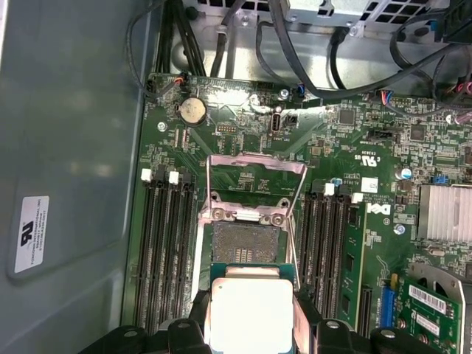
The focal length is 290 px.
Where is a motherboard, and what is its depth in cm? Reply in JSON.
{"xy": [348, 175], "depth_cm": 23.3}
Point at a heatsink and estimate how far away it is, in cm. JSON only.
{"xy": [445, 206], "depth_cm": 22.1}
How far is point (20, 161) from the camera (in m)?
0.109
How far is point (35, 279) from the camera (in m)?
0.125
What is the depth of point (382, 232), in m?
0.231
